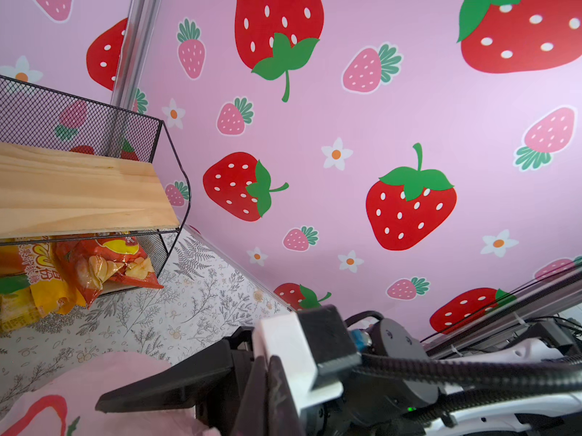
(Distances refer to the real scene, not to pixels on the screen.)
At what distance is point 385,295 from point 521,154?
0.38m

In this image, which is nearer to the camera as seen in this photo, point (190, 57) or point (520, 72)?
point (520, 72)

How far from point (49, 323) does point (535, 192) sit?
85.4cm

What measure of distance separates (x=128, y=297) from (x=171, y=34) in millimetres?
508

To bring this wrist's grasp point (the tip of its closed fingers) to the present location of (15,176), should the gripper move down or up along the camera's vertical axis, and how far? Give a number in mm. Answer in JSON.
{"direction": "up", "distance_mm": 105}

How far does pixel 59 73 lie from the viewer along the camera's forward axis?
0.42 meters

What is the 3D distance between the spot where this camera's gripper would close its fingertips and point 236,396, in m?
0.09

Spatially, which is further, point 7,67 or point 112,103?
point 112,103

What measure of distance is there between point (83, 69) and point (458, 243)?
84.4 centimetres

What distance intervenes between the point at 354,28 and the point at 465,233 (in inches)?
17.24

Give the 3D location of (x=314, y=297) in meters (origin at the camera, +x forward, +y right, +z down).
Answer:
(0.711, 0.063, 0.218)

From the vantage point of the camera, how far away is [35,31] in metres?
0.36

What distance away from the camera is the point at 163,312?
0.45 metres

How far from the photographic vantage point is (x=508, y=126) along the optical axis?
1.519 feet

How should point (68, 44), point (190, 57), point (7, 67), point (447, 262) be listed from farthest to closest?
point (447, 262) > point (190, 57) > point (68, 44) > point (7, 67)

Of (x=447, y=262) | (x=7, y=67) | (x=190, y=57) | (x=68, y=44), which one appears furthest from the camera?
(x=447, y=262)

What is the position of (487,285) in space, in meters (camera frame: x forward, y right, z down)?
(0.594, 0.444, 0.145)

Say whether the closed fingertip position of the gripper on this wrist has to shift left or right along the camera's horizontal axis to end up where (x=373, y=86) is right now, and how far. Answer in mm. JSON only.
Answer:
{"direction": "right", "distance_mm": 158}

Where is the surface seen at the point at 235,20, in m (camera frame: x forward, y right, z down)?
(0.475, -0.110, -0.355)

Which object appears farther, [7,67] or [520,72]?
[520,72]

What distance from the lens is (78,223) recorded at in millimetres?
292

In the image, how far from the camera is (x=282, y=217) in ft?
2.05

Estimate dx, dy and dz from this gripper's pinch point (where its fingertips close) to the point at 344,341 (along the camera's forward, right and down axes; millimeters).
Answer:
(29, 35, 2)

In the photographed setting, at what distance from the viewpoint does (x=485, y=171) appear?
19.59 inches

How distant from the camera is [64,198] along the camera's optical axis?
0.987 feet

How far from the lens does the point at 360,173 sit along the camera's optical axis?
0.54 m

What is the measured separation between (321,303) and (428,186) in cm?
39.8
